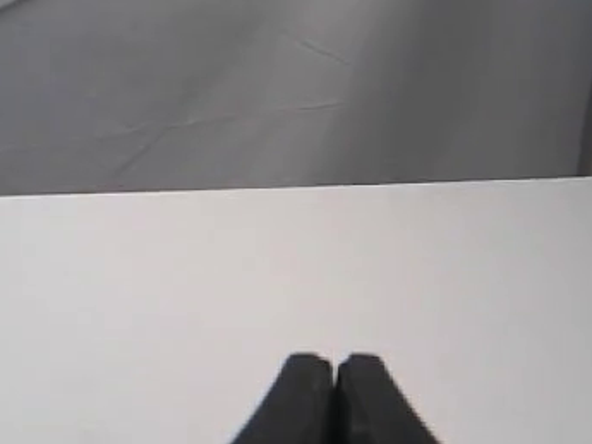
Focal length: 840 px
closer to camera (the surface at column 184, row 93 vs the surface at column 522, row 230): The surface at column 522, row 230
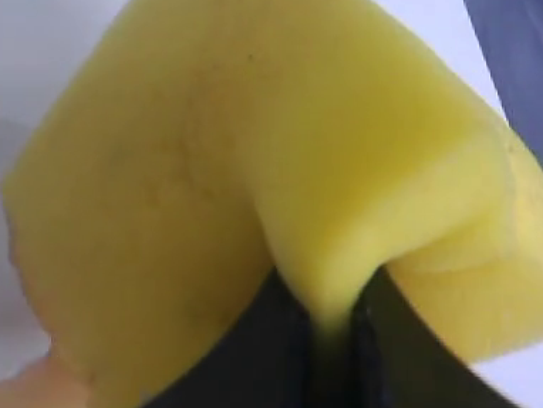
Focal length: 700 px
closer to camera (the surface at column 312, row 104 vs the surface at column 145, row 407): The surface at column 145, row 407
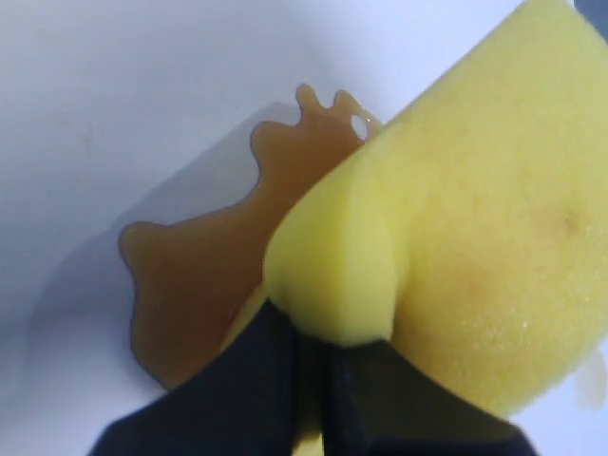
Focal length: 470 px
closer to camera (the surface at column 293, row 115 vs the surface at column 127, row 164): The surface at column 127, row 164
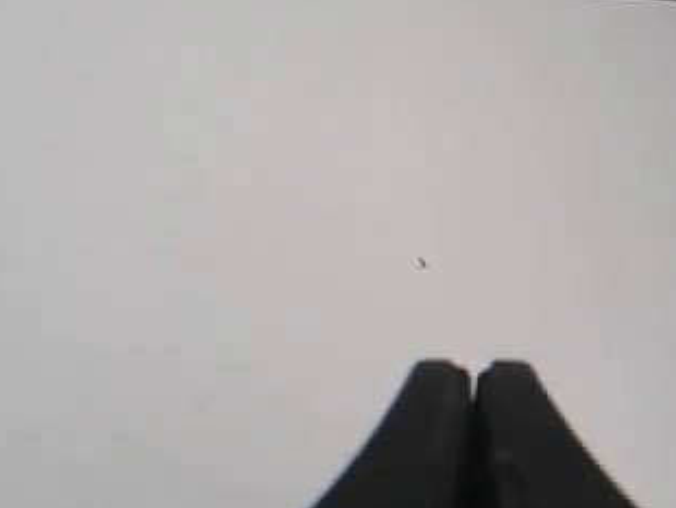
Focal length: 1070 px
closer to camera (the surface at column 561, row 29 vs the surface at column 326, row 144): The surface at column 326, row 144
